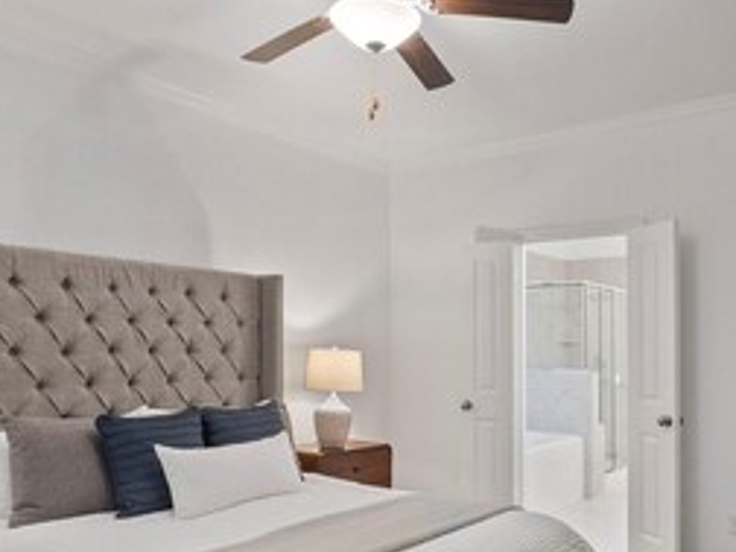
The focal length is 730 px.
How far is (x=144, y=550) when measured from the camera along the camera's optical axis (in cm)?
225

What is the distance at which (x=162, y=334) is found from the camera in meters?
3.70

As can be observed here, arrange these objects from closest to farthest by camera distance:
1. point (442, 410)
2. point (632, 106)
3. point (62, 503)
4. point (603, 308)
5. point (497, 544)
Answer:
point (497, 544)
point (62, 503)
point (632, 106)
point (442, 410)
point (603, 308)

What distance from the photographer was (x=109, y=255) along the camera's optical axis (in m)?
3.73

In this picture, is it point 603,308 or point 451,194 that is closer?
point 451,194

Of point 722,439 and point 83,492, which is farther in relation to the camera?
point 722,439

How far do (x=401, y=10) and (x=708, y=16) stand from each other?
1526 mm

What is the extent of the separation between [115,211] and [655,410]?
299 cm

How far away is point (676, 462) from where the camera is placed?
366 cm

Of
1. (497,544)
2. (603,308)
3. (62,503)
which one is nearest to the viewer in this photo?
(497,544)

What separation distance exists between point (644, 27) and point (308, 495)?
2.44 m

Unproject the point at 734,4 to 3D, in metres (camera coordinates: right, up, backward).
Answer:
(1.47, 1.06, -2.90)

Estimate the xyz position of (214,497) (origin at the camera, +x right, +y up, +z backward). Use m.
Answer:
(-0.57, -0.87, -2.80)

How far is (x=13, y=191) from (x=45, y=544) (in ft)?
5.52

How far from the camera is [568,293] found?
7460 millimetres

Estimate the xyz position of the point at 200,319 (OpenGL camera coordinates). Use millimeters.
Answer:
(-839, -257, -3898)

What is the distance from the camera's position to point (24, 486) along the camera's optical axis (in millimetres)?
2728

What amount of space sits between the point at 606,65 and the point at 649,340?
148 centimetres

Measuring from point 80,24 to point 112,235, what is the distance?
3.08 feet

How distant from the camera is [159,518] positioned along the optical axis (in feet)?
8.94

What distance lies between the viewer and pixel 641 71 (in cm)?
358

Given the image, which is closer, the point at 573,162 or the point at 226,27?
the point at 226,27

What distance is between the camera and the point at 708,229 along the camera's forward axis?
12.8 ft
